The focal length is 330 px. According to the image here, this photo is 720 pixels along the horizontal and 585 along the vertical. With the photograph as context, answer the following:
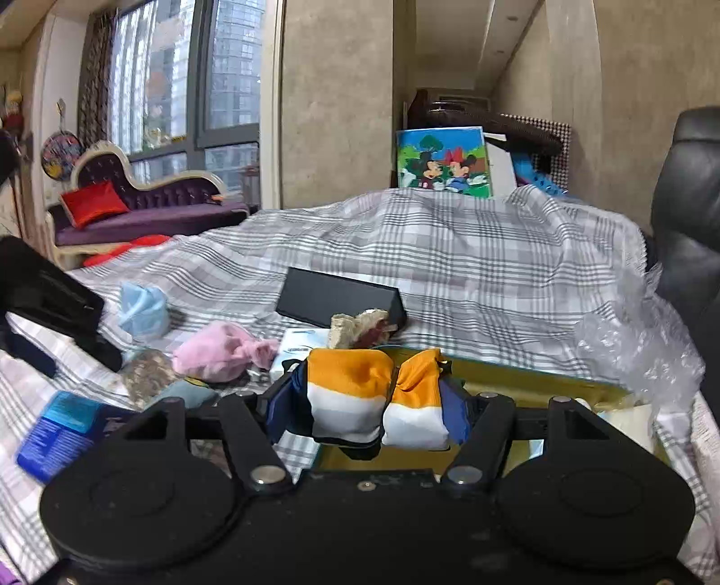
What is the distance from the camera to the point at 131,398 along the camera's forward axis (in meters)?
0.25

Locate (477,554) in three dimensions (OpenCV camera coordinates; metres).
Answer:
(0.016, 0.038, 0.037)

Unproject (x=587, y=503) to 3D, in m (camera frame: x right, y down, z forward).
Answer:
(0.038, 0.036, 0.041)

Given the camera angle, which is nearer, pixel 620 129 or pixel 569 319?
pixel 569 319

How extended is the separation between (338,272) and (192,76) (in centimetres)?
208.8

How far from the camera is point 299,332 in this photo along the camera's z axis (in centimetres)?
34.7

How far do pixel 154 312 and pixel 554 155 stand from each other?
113.7cm

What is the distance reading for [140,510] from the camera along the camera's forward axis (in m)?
0.04

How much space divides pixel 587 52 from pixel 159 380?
1.23 metres

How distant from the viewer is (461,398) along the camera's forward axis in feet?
0.33

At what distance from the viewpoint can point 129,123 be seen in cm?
186.6

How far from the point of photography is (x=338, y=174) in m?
0.90

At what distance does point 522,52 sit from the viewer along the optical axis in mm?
2712

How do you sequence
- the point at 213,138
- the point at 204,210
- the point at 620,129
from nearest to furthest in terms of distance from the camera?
the point at 620,129 → the point at 204,210 → the point at 213,138

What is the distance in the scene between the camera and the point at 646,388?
28.3 cm

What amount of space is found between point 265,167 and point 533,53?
3.20m

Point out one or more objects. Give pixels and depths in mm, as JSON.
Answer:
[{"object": "gold-lined tin", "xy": [518, 383], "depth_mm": 294}]

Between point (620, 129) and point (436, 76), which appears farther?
point (436, 76)
